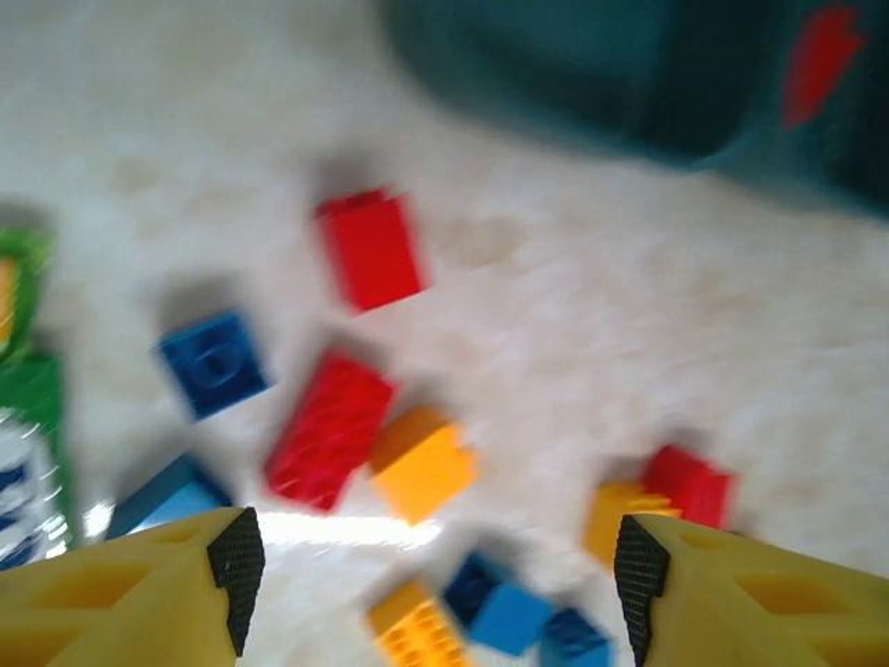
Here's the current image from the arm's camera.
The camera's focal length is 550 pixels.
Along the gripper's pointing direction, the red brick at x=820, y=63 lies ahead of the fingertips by 26.6 cm.
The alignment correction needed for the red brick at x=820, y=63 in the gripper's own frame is 20.9 cm to the right and 7.7 cm up.
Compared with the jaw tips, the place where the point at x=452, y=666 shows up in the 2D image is lower.
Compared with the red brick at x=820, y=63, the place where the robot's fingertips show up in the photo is lower.
